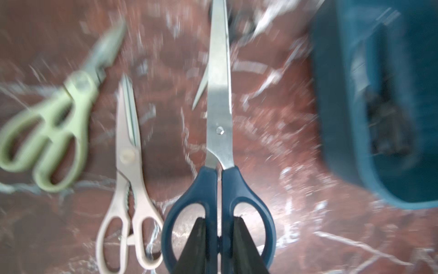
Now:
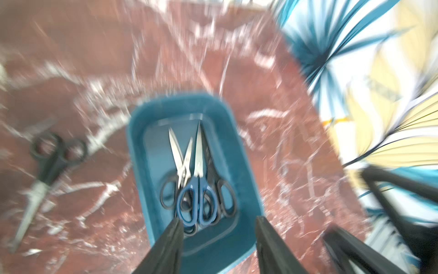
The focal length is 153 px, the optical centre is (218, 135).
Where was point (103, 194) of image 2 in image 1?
[266, 80]
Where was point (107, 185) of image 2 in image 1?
[270, 73]
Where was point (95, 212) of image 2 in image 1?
[259, 96]
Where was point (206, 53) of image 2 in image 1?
out of view
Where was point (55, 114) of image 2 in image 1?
out of view
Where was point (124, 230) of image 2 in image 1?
[283, 125]
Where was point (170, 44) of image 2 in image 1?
out of view
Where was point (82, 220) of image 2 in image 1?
[247, 100]
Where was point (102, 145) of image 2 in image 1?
[269, 25]
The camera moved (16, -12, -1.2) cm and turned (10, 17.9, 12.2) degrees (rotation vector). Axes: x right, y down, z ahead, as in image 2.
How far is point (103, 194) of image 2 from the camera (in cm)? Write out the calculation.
Match in image 1: (266, 80)
Lens distortion: small
Without the rotation = (266, 80) rotated by (-10, -17.9, -12.2) degrees = (207, 107)
Parallax in x = 207 − 103 = 104 px
Pixels from centre = 207 − 218 = -11 px
Depth = (focal length × move right − pixels from centre × move ahead) / parallax = (153 × 16 − (-11) × (-1.2)) / 104 = (2448 − 13.2) / 104 = 2434.8 / 104 = 23.4 cm
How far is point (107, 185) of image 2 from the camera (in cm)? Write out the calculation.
Match in image 1: (270, 73)
Lens distortion: small
Without the rotation = (270, 73) rotated by (-10, -17.9, -12.2) degrees = (209, 100)
Parallax in x = 209 − 107 = 102 px
Pixels from centre = 209 − 218 = -9 px
Depth = (focal length × move right − pixels from centre × move ahead) / parallax = (153 × 16 − (-9) × (-1.2)) / 102 = (2448 − 10.8) / 102 = 2437.2 / 102 = 23.9 cm
